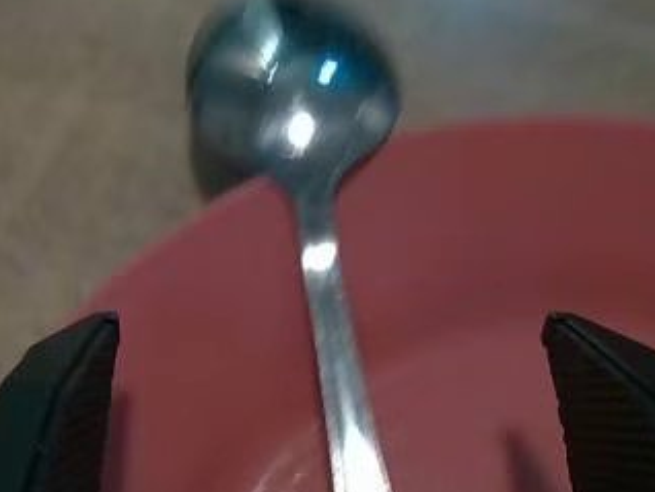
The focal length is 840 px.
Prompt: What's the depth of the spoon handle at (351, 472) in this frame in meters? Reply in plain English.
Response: From the look of it, the spoon handle at (351, 472) is 0.118 m from the camera.

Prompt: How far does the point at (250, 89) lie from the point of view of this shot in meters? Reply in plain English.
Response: In camera coordinates, the point at (250, 89) has a depth of 0.147 m.

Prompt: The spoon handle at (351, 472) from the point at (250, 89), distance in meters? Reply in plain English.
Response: The spoon handle at (351, 472) and the point at (250, 89) are 0.068 m apart.

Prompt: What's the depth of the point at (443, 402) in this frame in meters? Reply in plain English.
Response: The point at (443, 402) appears at a camera distance of 0.132 m.

